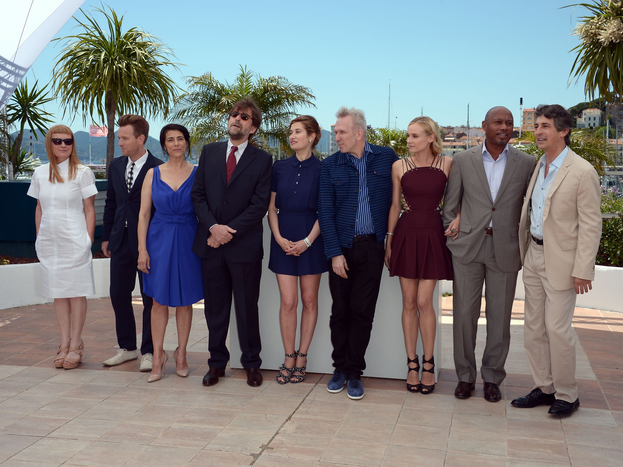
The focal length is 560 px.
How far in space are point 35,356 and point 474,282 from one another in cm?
346

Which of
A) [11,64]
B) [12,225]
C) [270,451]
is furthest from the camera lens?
[11,64]

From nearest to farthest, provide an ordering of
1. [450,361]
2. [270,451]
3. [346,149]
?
[270,451] < [346,149] < [450,361]

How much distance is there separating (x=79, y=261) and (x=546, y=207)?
3.22 meters

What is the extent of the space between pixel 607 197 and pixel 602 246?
10.2 ft

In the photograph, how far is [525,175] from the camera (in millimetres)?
3376

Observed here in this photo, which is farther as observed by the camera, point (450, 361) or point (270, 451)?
point (450, 361)

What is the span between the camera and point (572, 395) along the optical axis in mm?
3233

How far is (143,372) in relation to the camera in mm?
4077

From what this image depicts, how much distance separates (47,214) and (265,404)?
7.00 feet

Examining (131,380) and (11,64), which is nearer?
(131,380)

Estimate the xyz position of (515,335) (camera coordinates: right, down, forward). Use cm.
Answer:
(187, 94, 512)

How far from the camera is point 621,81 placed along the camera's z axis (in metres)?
7.19

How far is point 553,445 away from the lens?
2838 millimetres

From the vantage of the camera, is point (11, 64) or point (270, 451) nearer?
point (270, 451)

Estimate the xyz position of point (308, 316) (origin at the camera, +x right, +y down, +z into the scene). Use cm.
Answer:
(-2, 56, 378)

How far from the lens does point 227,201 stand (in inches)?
145

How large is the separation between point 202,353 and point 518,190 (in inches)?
109

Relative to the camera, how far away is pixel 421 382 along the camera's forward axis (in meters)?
3.62

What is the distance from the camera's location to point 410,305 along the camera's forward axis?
356 centimetres

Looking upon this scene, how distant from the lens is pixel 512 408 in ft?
11.0

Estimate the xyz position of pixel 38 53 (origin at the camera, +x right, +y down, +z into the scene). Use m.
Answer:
(-4.41, -2.91, 9.12)

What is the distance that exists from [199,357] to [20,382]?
126cm
